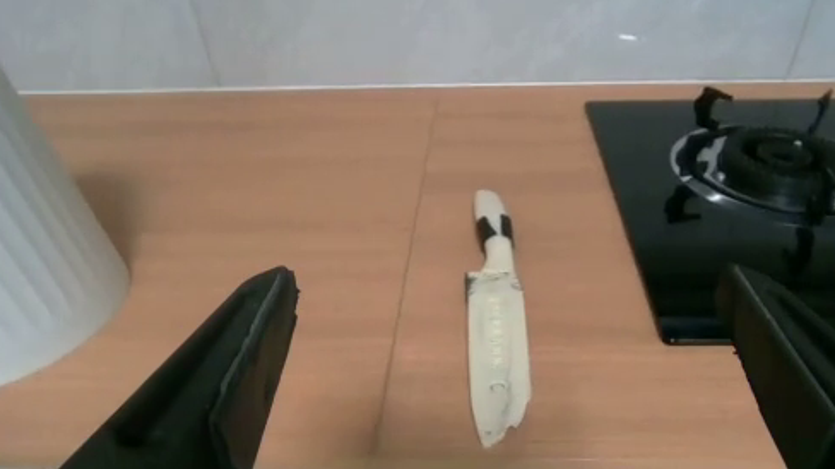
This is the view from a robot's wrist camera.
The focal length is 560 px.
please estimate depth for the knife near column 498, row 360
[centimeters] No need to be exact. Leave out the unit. 38
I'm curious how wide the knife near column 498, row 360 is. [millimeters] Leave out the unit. 39
